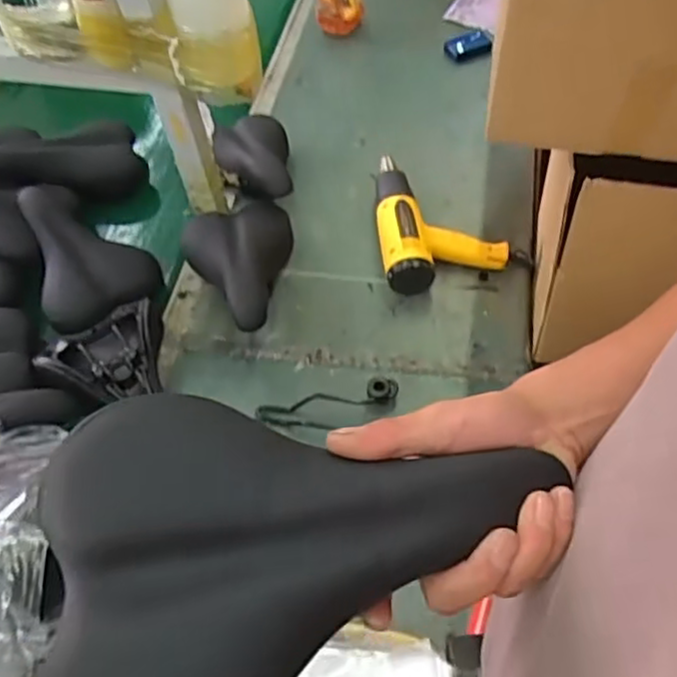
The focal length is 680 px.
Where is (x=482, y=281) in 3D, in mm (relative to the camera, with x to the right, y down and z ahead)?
(232, -93, 1025)

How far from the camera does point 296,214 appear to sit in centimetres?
113.1

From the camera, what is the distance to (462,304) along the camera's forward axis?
3.318ft

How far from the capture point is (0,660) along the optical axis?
0.710 metres

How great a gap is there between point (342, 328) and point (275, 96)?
576 mm

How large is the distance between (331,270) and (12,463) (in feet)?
1.599

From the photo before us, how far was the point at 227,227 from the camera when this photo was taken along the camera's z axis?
1037mm

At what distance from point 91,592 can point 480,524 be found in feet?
0.571

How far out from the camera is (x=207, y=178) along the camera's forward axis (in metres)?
1.064

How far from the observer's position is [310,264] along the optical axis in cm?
108.1

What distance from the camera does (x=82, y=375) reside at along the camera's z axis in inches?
38.05

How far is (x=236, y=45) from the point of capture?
2.893ft

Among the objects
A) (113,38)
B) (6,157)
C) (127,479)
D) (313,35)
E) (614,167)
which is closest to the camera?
(127,479)

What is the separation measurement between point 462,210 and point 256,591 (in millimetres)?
940

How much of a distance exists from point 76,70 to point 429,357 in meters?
0.610

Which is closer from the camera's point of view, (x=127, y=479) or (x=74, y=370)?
(x=127, y=479)

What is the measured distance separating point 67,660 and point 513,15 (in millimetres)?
569

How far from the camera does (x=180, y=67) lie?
0.881 metres

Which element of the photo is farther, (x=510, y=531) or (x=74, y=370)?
(x=74, y=370)

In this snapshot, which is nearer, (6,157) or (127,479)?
(127,479)

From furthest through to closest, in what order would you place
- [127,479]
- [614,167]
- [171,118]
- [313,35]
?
[313,35], [171,118], [614,167], [127,479]

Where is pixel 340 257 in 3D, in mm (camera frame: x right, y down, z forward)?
(15, -137, 1099)

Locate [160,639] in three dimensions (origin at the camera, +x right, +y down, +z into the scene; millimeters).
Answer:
(-70, 123, 309)
